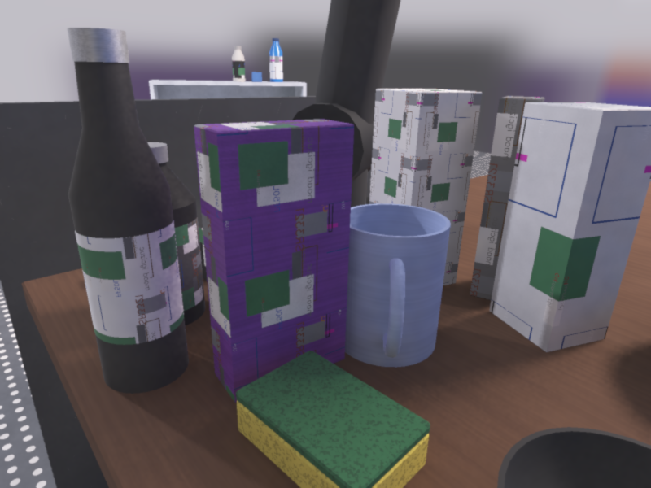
The camera sees the sponge near 331,427 at a depth of 242 mm.
The camera sees the mug near 376,283 at a depth of 320 mm.
The camera sees point 483,481 at a depth of 247 mm.
The camera sees the box near 425,154 at a depth of 406 mm.
The camera sees point 319,163 at a depth of 279 mm.
The camera sees point 181,424 at a depth of 282 mm.
Seen from the camera, point 271,273 lies at a depth of 284 mm.
Point 233,58 is at a depth of 1938 mm.
